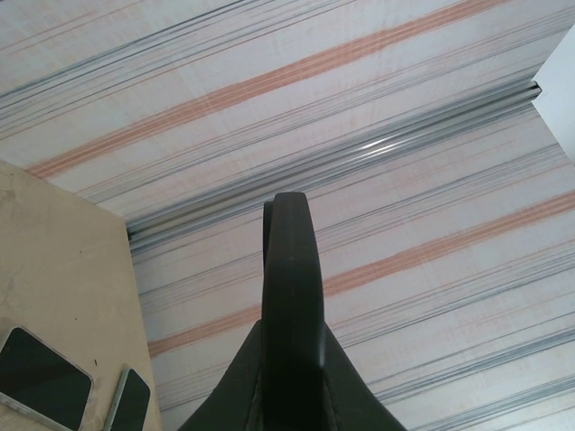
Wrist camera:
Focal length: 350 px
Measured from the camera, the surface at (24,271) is 44.9 cm away.
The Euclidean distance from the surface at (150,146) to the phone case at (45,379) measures 34.7 cm.
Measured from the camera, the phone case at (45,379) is 41.1 cm away.
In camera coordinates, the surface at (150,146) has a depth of 56.4 cm.
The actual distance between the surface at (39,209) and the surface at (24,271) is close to 10.8 cm.
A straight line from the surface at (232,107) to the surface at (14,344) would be 41.1 cm long.
